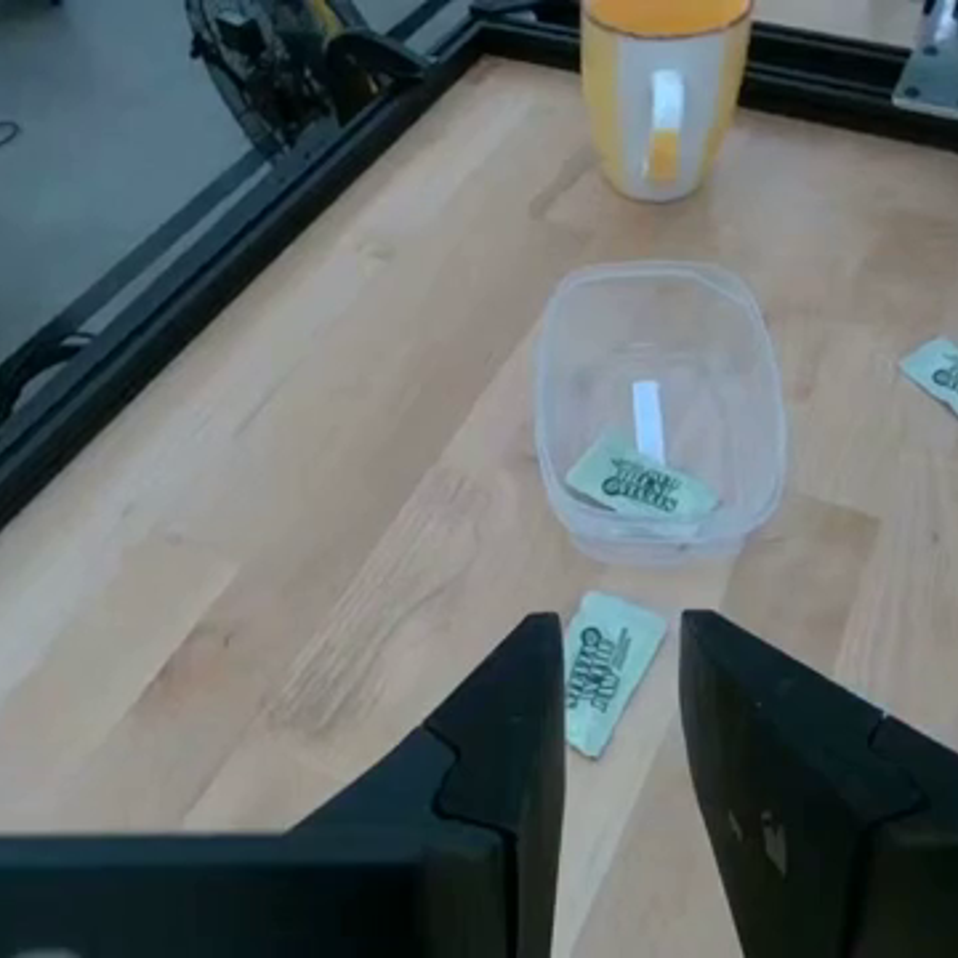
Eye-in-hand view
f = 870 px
Query: The distance from the gripper fingertips to the pale green sachet at 943,371 is what? (Unit: cm) Roughly is fine.
Result: 36 cm
